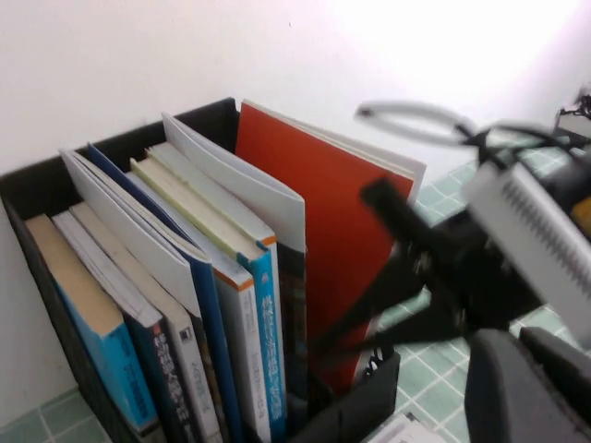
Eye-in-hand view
The depth gap between point 528,29 and the farther point 539,126 is 21.0cm.
The depth gap between point 198,362 and the farther point 548,21 is 57.6cm.
The depth gap between point 142,407 and the farther point 282,39 is 16.6cm.
From where the picture was taken, point 44,283 is about 50.2cm away.
In the real scene, point 548,21 and point 539,126 are separated by 24.2cm, point to point.
Point 142,407 and point 44,283 sit about 14.4cm from each other.
